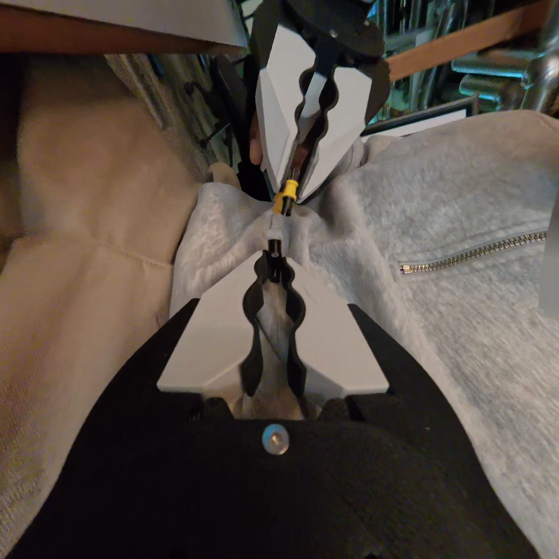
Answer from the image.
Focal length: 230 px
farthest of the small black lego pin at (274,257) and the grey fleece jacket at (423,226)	grey fleece jacket
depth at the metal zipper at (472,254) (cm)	16
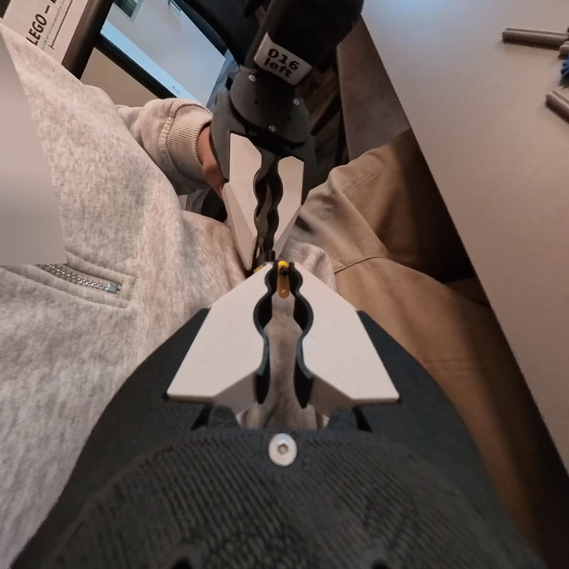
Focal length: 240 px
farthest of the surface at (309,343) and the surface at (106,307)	surface at (106,307)
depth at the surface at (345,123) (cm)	68
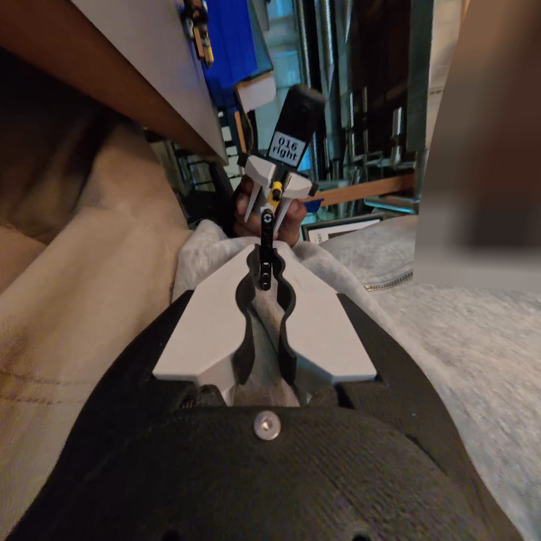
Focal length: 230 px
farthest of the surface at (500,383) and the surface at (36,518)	surface at (500,383)
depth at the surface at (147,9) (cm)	14
